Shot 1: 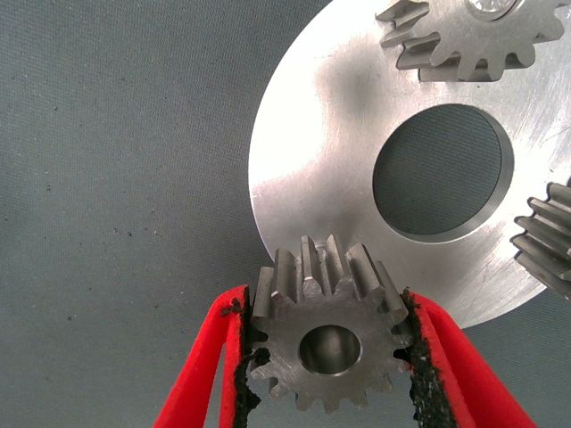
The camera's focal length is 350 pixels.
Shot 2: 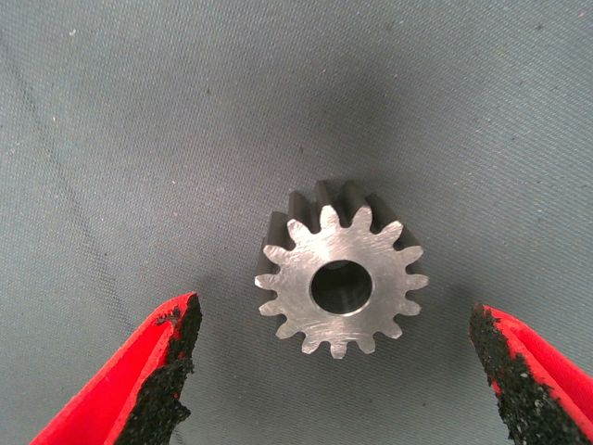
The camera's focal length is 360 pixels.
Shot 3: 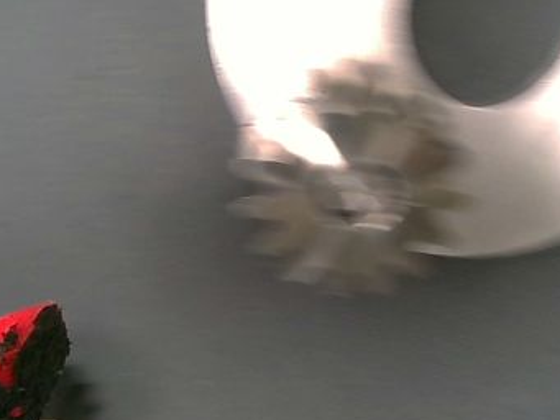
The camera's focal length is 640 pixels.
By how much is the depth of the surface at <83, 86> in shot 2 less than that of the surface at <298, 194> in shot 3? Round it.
5 centimeters
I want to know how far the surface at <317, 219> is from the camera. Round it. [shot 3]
14 centimeters
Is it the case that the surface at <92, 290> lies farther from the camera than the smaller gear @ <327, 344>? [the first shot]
yes
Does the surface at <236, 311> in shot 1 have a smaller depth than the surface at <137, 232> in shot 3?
yes
